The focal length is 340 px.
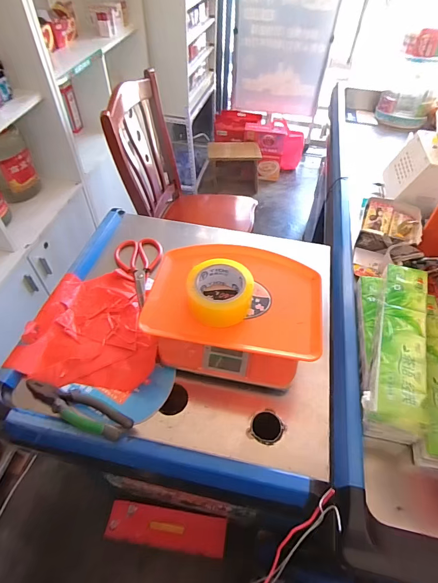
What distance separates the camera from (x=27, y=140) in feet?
3.98

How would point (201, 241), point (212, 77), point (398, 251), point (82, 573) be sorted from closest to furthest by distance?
point (398, 251)
point (201, 241)
point (82, 573)
point (212, 77)

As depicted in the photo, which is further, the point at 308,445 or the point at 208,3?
the point at 208,3

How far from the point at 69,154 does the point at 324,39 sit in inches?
73.59

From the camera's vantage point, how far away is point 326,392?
0.62 m

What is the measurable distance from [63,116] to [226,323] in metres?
1.07

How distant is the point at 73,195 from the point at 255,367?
1111mm

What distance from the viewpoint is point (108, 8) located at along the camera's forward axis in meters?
1.49

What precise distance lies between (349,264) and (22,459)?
137.4cm

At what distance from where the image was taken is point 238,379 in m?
0.61

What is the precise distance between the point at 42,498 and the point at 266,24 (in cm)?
278.6

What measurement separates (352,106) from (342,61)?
0.98m

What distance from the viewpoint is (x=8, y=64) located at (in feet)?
3.54

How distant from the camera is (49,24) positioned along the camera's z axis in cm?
131.5

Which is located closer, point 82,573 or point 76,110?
point 82,573

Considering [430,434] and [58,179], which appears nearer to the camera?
[430,434]

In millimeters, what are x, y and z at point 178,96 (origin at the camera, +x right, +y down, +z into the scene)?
(-224, -1092, 1927)

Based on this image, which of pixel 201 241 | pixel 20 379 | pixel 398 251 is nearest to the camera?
pixel 20 379

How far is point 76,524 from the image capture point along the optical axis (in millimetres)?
1178

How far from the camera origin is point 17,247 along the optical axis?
45.32 inches

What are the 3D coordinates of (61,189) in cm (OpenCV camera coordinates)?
(-61.0, -39.5, 133.8)

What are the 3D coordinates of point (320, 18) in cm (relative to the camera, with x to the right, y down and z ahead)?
(61.9, -166.4, 209.6)

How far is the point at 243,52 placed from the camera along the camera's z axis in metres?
2.36
